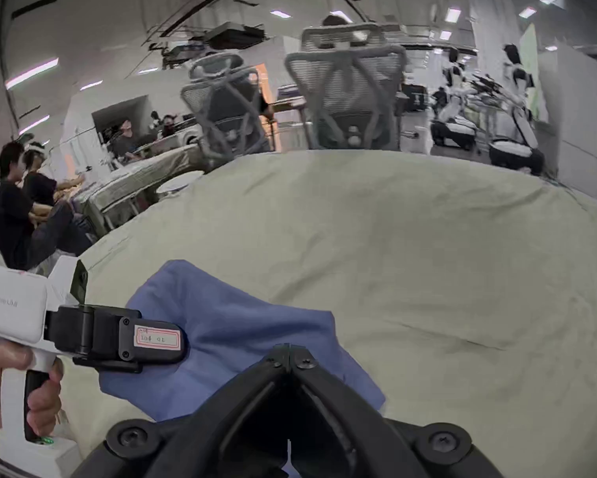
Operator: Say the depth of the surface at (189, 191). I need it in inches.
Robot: 32 inches.
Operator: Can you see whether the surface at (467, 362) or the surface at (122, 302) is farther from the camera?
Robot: The surface at (122, 302).
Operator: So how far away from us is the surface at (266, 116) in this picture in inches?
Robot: 58 inches.
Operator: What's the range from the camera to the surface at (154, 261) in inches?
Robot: 17 inches.
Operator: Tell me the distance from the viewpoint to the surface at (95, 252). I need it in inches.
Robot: 21 inches.
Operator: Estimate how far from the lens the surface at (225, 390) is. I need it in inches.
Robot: 3 inches.
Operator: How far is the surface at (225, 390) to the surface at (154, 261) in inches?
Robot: 18 inches.
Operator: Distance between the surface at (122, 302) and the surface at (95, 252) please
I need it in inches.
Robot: 16 inches.
